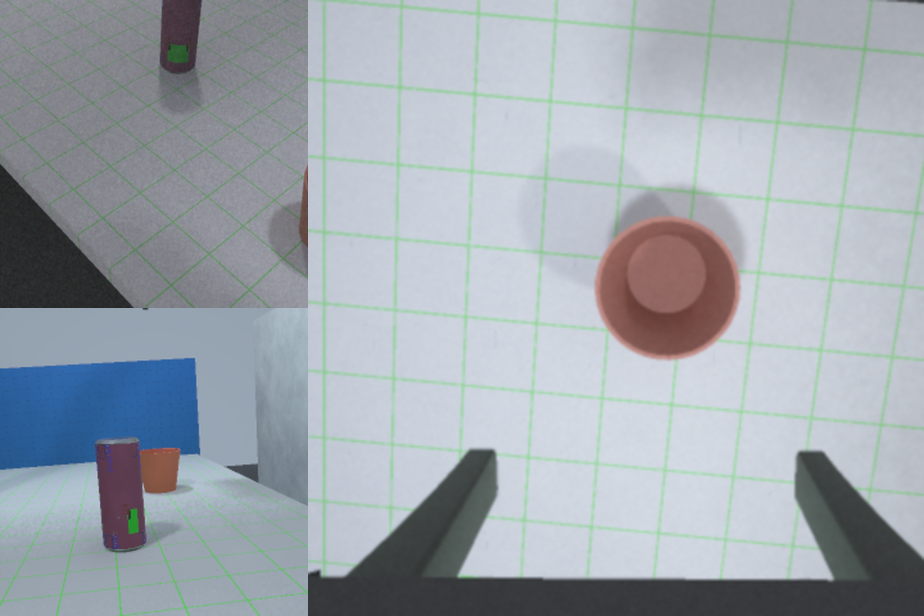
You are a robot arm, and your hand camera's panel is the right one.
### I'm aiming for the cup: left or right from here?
For the cup, it's right.

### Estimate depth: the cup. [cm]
It's about 49.4 centimeters away.

